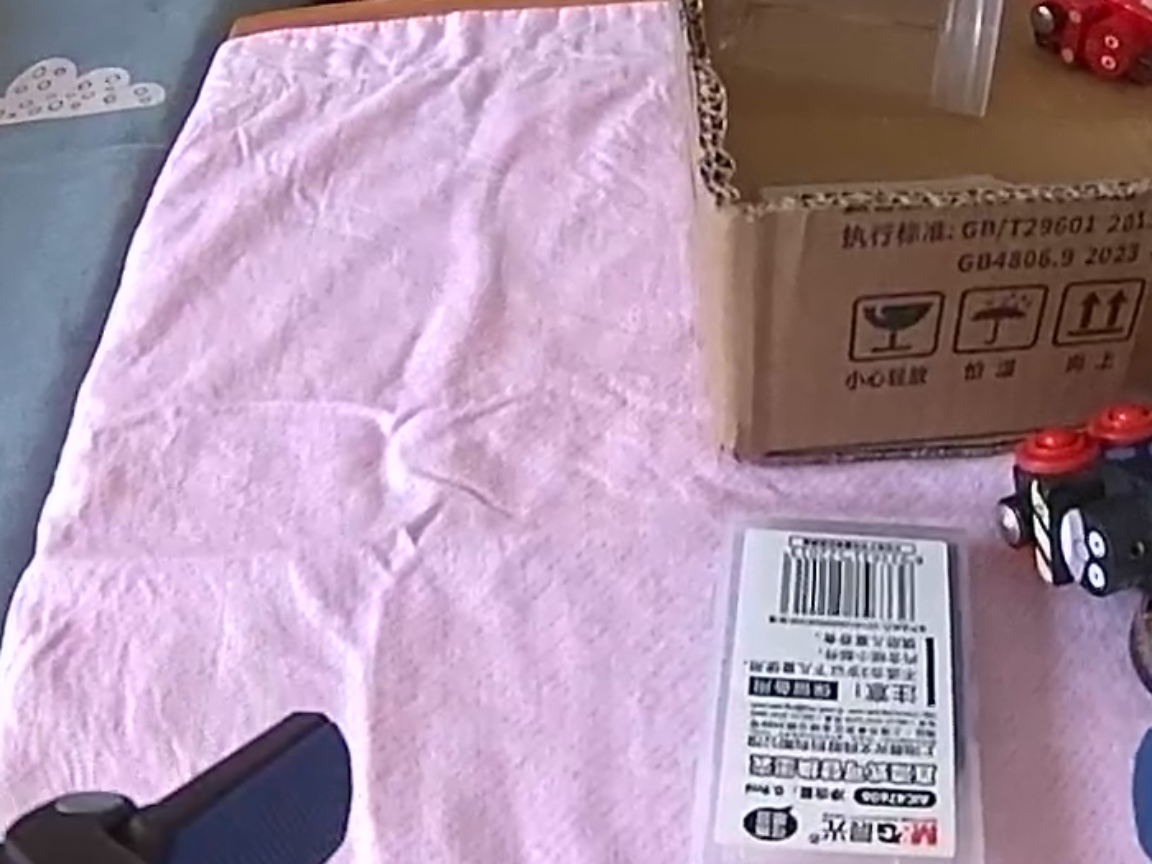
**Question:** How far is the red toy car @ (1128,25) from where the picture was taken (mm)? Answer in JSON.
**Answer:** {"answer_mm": 399}

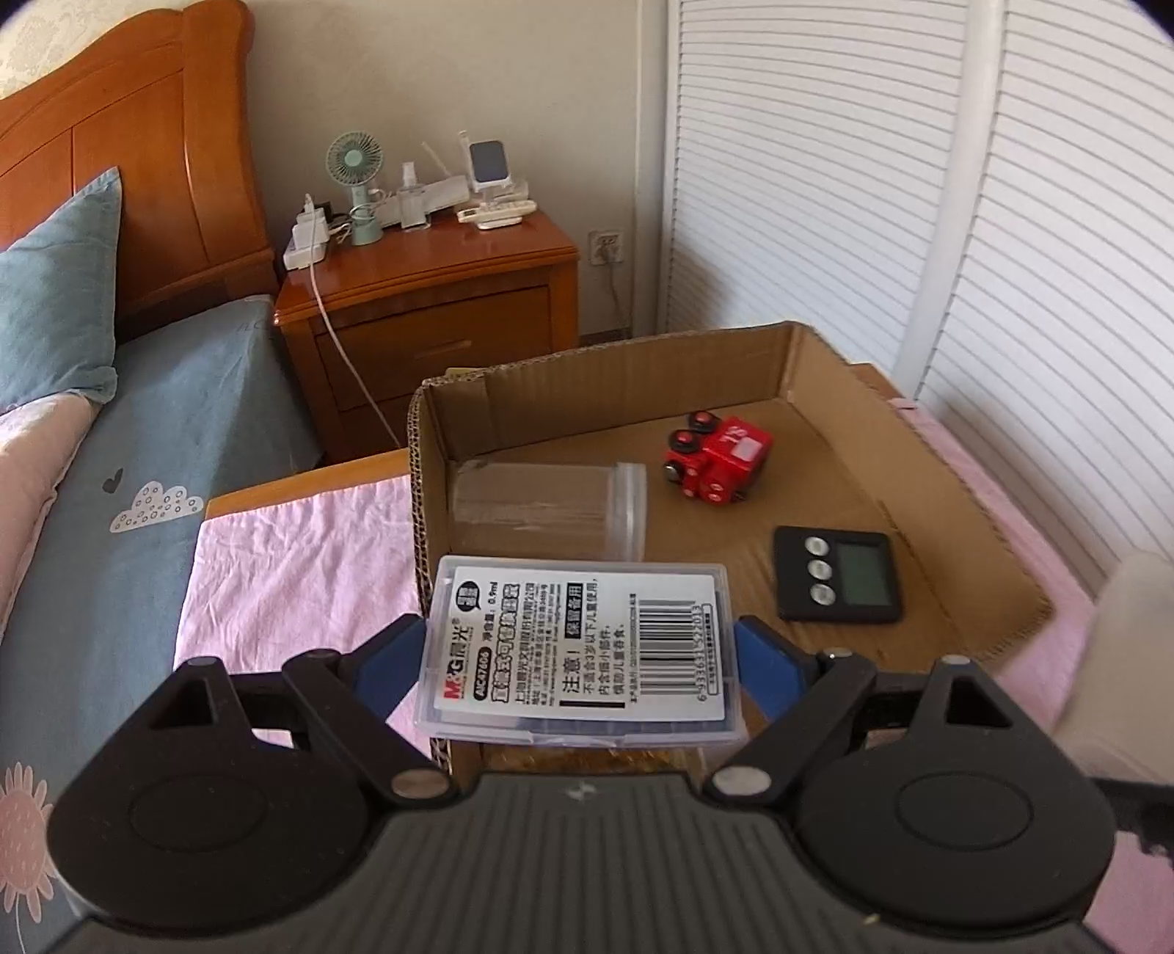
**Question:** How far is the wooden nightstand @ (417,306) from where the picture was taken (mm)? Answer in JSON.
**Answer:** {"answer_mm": 767}

